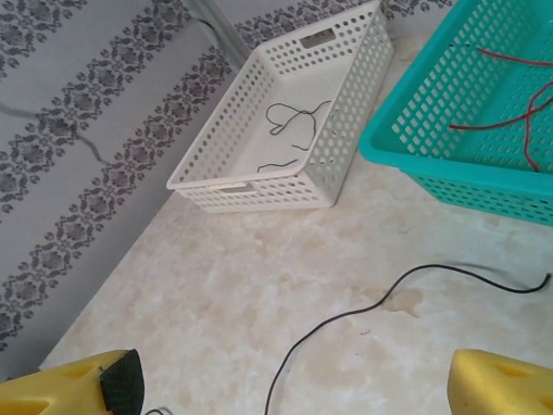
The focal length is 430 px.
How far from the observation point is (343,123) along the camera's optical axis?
20.78 inches

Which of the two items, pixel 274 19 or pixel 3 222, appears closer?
pixel 3 222

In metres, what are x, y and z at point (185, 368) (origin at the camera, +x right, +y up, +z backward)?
(-0.103, -0.183, -0.485)

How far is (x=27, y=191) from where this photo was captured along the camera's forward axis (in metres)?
0.693

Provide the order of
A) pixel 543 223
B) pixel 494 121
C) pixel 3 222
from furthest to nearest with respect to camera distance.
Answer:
pixel 3 222 > pixel 494 121 > pixel 543 223

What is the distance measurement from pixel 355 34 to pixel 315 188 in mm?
317

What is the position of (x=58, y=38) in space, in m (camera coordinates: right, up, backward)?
(-0.351, 0.272, -0.697)

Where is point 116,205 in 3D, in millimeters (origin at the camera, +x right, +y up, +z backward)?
(-291, 3, -790)

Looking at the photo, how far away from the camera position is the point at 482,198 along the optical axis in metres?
0.350

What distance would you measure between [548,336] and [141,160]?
70.6 cm

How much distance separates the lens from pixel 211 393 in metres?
0.442

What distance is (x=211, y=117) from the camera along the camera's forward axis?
0.689m

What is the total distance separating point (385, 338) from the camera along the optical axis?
370mm

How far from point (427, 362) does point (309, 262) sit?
179 millimetres

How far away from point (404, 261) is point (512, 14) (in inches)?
12.23

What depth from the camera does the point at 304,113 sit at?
68.9 centimetres

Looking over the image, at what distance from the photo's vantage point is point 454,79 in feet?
1.424

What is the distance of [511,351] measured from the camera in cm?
30.6

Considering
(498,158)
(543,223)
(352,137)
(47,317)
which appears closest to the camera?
(543,223)

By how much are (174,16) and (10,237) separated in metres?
0.490

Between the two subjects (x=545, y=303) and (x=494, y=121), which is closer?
(x=545, y=303)

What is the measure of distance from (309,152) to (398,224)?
122mm
